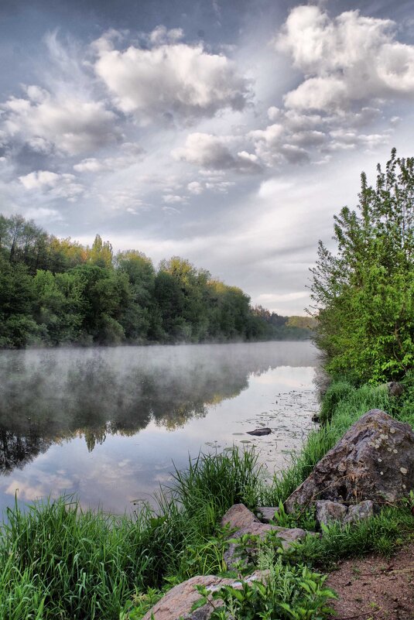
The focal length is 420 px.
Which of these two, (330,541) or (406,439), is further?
(406,439)

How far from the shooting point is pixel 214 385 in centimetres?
2484

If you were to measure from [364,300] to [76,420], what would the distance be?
34.8ft

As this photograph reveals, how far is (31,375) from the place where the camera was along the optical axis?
1025 inches

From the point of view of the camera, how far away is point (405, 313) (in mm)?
10922

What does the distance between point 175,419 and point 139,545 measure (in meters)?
10.6

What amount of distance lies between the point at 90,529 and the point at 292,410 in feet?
41.7

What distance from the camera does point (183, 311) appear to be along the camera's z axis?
74.2 metres

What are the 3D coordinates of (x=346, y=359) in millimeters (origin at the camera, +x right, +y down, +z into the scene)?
(4525, 1609, 13680)

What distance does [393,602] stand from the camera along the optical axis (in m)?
2.85

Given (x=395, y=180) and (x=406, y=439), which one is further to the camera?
(x=395, y=180)

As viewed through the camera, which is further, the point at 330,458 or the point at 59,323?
the point at 59,323

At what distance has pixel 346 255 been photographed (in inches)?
640

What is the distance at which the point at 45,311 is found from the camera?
41562 mm

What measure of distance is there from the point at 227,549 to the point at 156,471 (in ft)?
17.9

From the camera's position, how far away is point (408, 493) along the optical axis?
4727 millimetres

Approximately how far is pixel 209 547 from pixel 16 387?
1966 centimetres

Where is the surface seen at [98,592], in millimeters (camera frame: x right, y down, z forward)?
(-1090, 2841, 4234)

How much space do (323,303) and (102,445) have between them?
12.4 metres

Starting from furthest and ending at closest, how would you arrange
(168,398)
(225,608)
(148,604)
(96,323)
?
1. (96,323)
2. (168,398)
3. (148,604)
4. (225,608)

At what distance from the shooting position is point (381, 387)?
10.9 metres

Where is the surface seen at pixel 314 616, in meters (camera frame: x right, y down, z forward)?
(0.61, 1.75, 2.41)

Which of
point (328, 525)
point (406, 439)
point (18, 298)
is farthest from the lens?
point (18, 298)
